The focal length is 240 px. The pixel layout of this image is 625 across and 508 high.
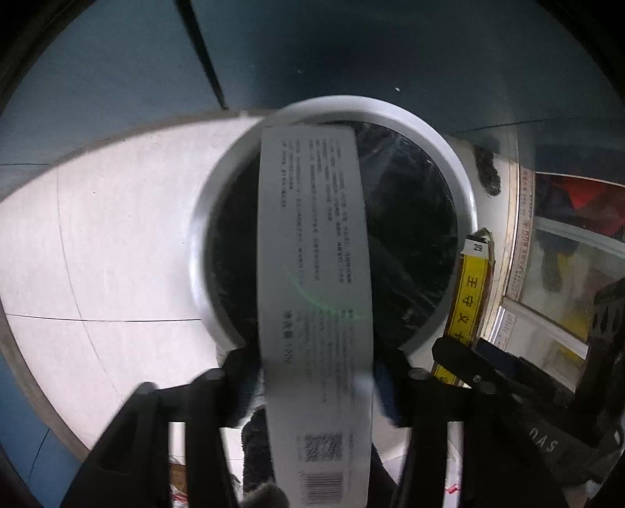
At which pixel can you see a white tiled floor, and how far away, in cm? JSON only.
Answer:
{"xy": [117, 234], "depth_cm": 36.5}

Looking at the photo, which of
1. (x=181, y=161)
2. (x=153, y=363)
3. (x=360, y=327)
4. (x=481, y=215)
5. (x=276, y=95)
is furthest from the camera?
(x=481, y=215)

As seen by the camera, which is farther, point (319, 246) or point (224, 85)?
point (224, 85)

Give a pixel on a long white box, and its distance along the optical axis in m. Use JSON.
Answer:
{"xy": [314, 281], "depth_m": 0.091}

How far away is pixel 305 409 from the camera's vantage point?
8.4 cm

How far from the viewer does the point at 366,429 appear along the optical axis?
8.4 cm

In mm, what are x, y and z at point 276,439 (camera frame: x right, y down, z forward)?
(-17, 73, 81)

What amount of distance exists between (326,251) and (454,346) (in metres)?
0.09

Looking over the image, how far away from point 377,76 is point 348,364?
250 mm

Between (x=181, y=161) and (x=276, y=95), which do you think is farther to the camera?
(x=181, y=161)

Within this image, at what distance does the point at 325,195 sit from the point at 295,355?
64 millimetres

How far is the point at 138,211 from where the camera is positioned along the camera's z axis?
36.6cm

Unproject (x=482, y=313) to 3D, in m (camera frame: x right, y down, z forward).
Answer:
(0.093, 0.028, 0.111)

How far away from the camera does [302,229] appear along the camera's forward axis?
93mm

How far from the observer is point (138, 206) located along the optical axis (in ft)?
1.19

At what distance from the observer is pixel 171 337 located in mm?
447

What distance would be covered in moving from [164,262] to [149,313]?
0.13m

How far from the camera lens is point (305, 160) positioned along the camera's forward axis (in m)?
0.10

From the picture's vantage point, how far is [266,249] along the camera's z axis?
0.09 meters

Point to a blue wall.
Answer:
[351, 50]

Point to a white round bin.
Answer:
(449, 156)
